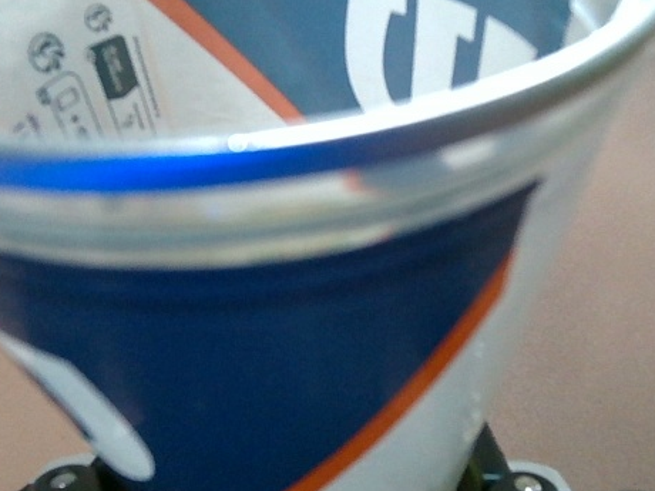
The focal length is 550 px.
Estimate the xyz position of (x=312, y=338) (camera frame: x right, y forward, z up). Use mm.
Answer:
(-2, 84, -14)

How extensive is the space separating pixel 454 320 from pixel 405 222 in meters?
0.024

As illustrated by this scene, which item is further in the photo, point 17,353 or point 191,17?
point 191,17

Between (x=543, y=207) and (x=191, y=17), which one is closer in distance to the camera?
(x=191, y=17)

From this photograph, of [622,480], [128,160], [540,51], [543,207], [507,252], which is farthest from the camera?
[543,207]

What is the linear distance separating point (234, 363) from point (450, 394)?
0.048 m

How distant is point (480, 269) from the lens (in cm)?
9.7

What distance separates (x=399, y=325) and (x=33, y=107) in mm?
109

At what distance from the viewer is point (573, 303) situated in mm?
269

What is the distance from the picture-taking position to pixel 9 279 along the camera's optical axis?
0.088 m

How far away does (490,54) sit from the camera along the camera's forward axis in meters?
0.146

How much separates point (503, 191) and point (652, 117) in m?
0.337

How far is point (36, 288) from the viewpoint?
0.087 meters

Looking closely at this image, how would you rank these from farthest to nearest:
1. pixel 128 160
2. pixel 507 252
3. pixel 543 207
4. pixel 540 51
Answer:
pixel 543 207
pixel 540 51
pixel 507 252
pixel 128 160

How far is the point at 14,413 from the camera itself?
0.800 ft

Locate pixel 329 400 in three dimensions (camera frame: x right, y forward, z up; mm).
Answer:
(0, 91, -25)

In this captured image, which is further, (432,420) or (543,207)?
(543,207)

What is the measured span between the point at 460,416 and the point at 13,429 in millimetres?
206

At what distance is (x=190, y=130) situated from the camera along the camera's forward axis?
0.524ft

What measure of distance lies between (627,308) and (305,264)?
0.793 ft

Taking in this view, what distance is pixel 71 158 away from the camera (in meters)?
0.081

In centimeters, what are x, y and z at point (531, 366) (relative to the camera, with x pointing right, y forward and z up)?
(9.3, 24.8, -5.5)

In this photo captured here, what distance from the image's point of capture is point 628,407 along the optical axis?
234mm
